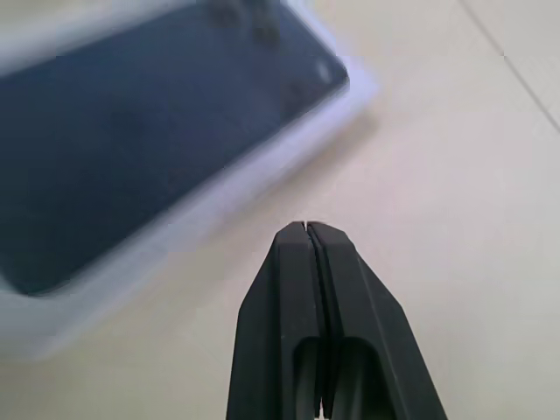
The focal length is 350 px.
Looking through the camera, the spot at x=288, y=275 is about 6.9 cm away.
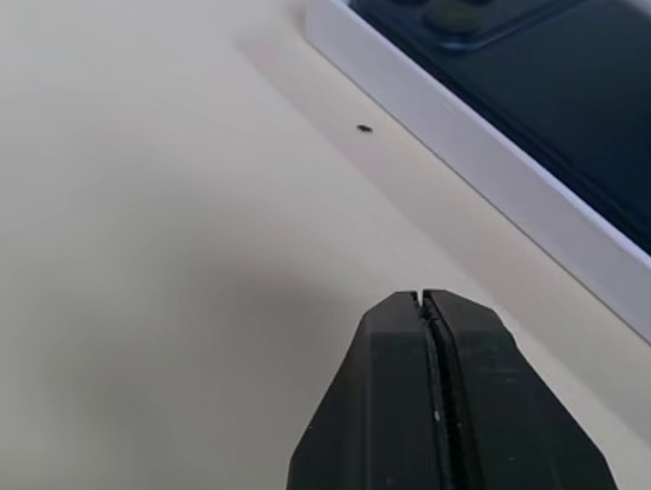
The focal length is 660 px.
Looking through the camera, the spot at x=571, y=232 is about 15.6 cm away.
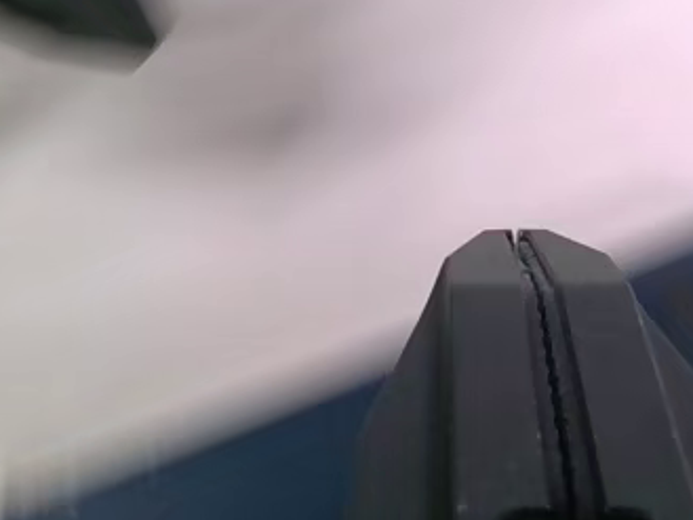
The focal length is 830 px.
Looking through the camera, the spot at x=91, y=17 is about 15.2 cm away.
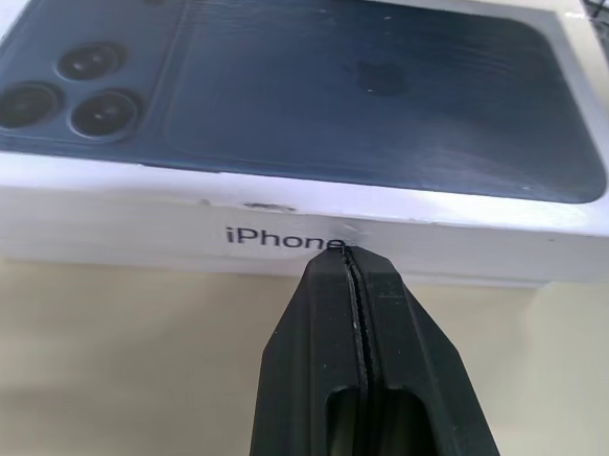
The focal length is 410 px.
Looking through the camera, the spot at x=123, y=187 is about 8.8 cm away.
